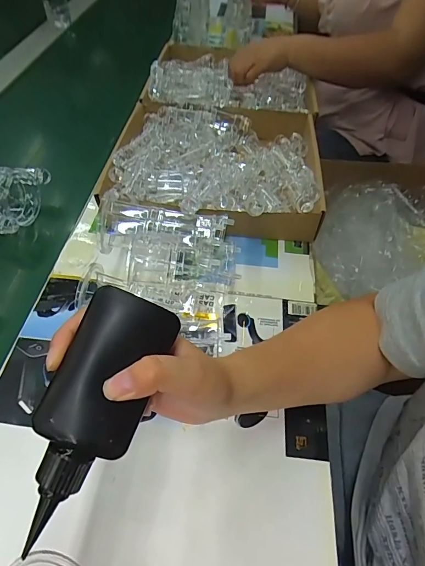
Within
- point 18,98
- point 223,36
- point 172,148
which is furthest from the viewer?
point 18,98

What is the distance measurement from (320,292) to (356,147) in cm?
44.5

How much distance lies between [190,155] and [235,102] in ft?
0.625

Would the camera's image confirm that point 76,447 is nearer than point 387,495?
Yes

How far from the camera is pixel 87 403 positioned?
20.3cm

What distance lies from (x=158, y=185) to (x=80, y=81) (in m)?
0.906

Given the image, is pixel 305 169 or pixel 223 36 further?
pixel 223 36

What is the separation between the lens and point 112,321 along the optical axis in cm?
21.0

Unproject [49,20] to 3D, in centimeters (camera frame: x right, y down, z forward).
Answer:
(-48.1, -77.4, 109.4)

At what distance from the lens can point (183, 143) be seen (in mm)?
588

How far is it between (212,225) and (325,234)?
17.78 inches

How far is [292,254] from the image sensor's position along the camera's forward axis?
20.06 inches

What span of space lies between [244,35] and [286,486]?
93.1 centimetres

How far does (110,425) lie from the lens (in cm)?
20.6

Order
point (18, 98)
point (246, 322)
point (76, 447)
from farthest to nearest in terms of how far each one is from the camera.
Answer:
point (18, 98) > point (246, 322) > point (76, 447)

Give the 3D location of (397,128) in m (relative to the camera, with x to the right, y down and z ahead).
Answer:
(0.414, -0.346, 0.830)

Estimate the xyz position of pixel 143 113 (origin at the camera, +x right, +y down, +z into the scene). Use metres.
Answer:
(-0.122, -0.297, 0.652)

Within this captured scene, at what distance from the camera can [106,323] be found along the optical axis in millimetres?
210

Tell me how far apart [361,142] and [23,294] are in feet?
2.607

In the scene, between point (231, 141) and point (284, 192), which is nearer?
point (284, 192)

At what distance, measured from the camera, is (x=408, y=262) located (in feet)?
2.455

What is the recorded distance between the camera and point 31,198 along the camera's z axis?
0.559 m

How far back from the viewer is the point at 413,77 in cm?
72.1
